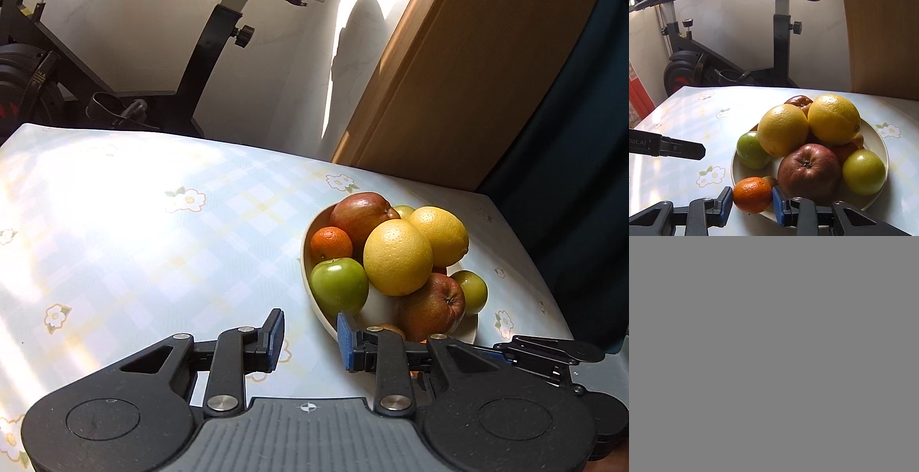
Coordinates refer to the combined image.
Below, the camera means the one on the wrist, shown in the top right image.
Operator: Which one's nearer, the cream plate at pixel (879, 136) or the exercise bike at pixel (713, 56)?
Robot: cream plate
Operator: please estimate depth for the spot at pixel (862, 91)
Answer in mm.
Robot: 386
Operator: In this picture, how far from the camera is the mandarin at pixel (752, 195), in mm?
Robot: 123
